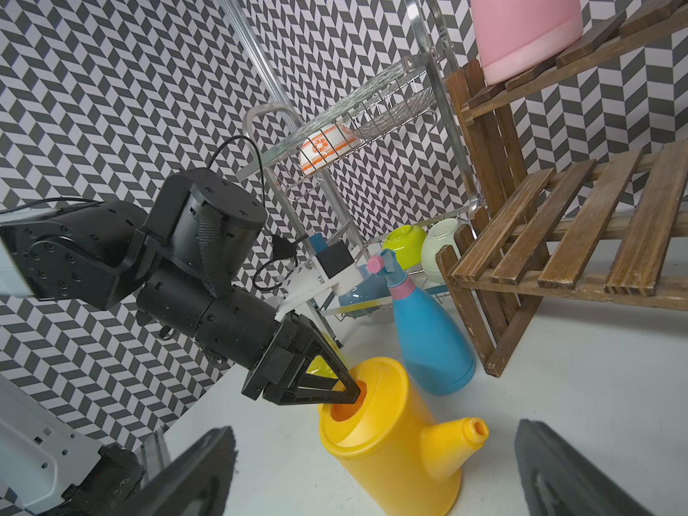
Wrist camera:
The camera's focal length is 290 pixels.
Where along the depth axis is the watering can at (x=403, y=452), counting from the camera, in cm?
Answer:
22.6 centimetres
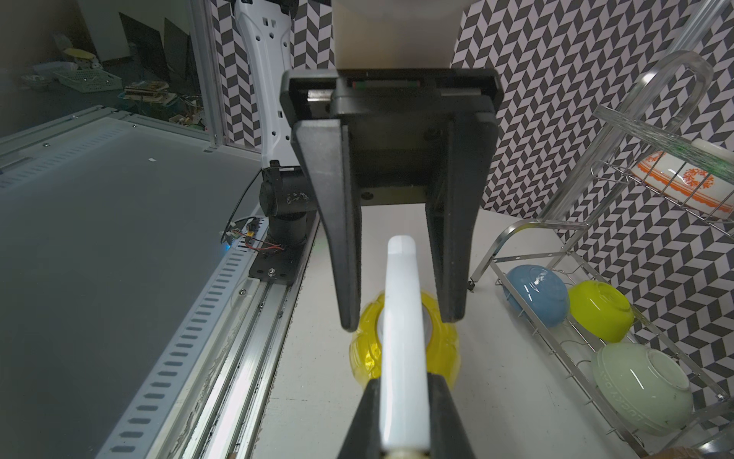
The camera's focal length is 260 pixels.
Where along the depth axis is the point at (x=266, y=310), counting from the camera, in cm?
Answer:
38.3 centimetres
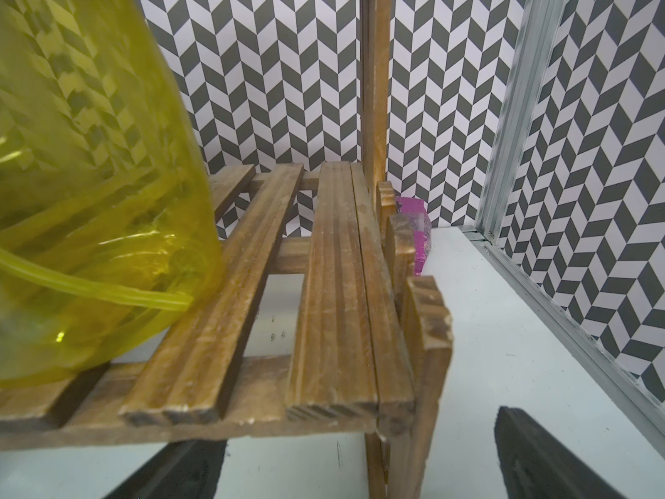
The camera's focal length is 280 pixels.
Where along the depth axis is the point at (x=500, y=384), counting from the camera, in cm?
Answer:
24.5 centimetres
